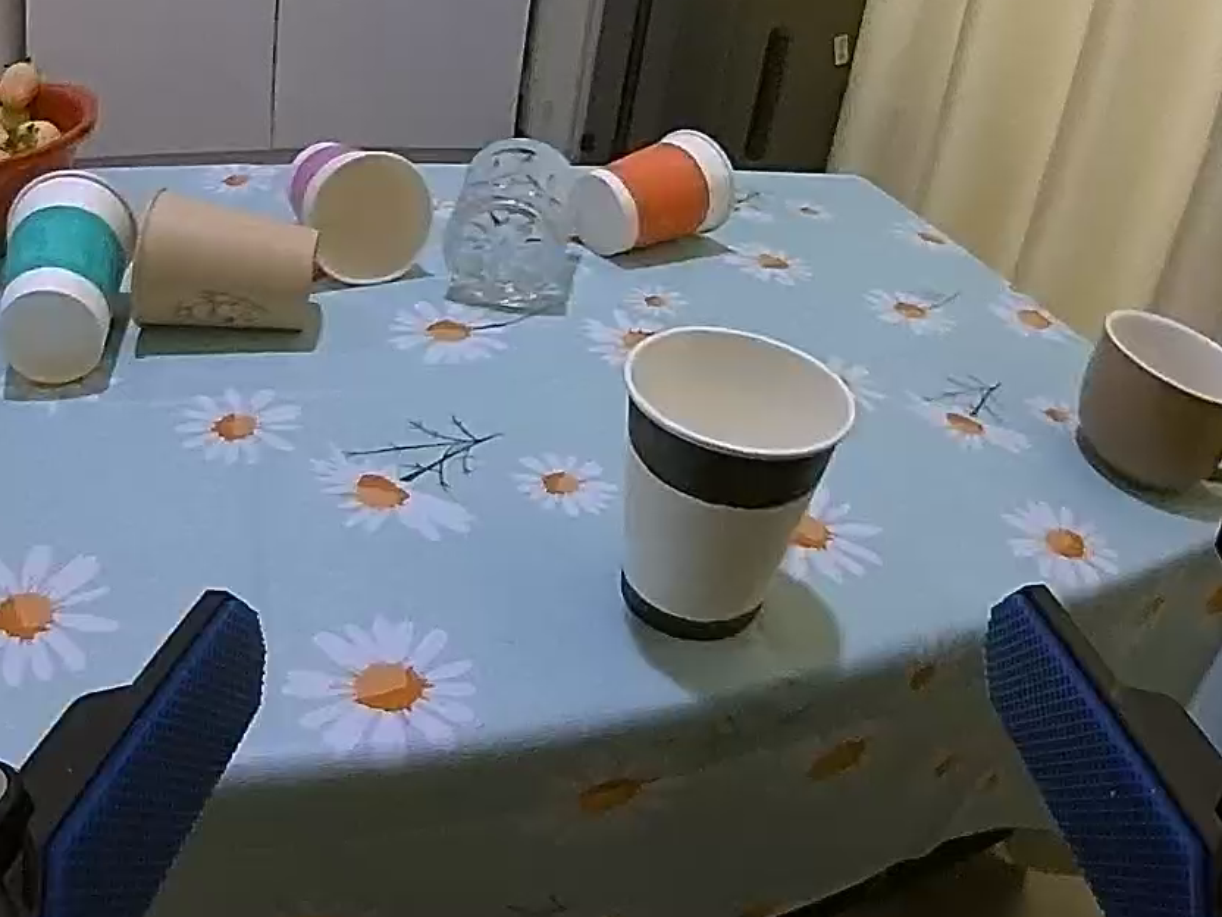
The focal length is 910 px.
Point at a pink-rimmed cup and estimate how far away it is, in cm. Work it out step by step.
Location: (364, 212)
Edges: (345, 285), (369, 150)
Size in the image = √((369 − 345)² + (285 − 150)²) = 137 px
Physical size ≈ 7.6 cm
Distance from the camera = focal length × physical size / size in the image = 910 × 7.6 / 137 = 50.5 cm
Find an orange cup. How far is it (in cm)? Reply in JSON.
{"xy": [655, 193], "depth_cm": 56.3}
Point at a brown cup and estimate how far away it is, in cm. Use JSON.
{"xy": [222, 281], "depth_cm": 39.9}
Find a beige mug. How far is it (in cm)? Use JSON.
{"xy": [1162, 418], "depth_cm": 40.7}
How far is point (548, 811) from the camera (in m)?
0.282
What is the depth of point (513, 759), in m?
0.260
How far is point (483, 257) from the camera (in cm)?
48.9
